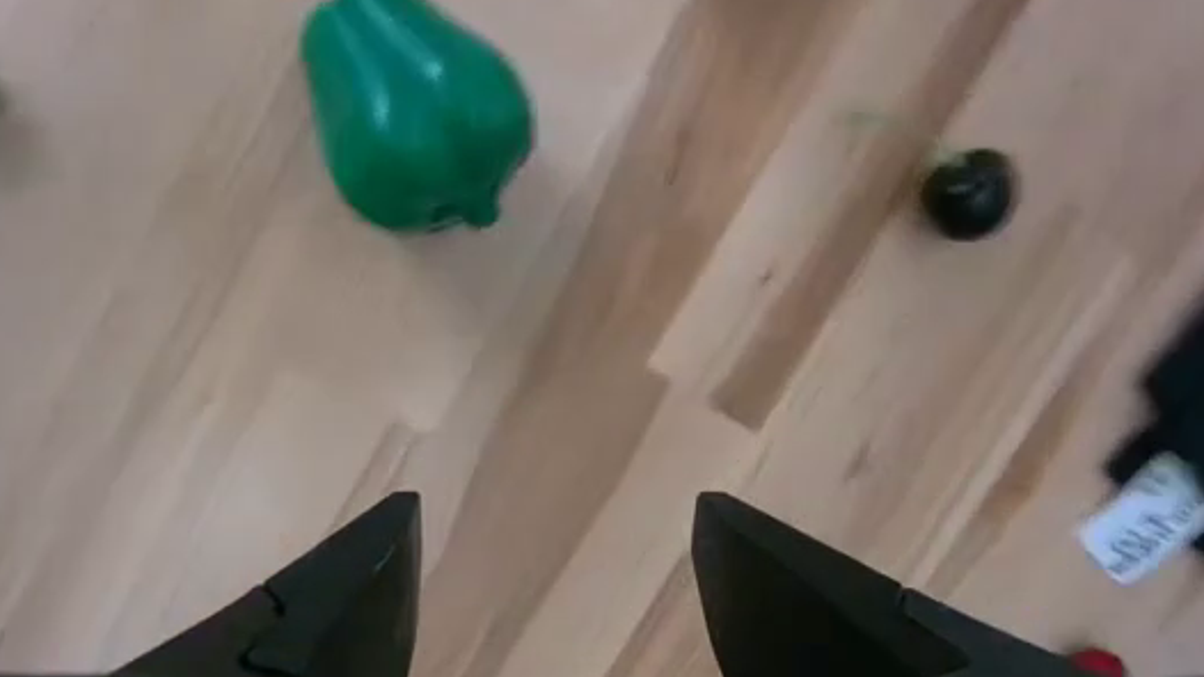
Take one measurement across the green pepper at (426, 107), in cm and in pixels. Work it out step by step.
Real size: about 4.9 cm
Edge pixels: (312, 107), (532, 107)
Size in pixels = 532 - 312 = 220 px
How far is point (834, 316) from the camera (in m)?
0.229
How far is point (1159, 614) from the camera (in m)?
0.283
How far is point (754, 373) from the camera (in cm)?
22.8
